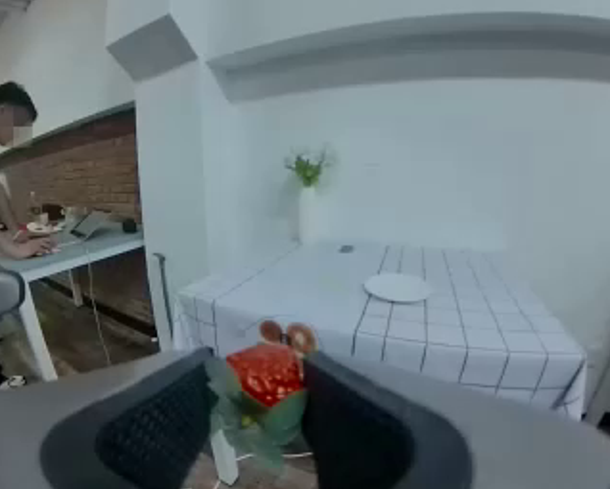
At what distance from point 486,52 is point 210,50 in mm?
988

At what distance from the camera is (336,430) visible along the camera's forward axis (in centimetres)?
9.2

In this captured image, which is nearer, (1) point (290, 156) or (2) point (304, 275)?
(2) point (304, 275)

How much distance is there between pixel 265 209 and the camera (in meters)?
1.186

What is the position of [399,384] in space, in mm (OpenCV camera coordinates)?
(30, 44, 88)

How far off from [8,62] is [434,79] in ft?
11.629

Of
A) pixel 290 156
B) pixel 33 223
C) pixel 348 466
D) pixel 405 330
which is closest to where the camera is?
pixel 348 466

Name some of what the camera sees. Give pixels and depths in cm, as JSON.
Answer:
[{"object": "strawberry", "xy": [263, 376], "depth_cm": 10.5}]

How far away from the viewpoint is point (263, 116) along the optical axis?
3.536 ft

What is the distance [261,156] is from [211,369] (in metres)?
1.111

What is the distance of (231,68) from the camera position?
3.415ft

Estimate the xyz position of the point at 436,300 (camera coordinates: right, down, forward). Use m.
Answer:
(0.287, 0.124, 0.622)

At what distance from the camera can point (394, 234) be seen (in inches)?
40.99

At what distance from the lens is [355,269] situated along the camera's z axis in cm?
80.7

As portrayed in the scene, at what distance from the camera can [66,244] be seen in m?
1.051

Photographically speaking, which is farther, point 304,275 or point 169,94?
point 169,94

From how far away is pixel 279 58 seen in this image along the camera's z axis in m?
0.991

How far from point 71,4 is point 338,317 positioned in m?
2.411
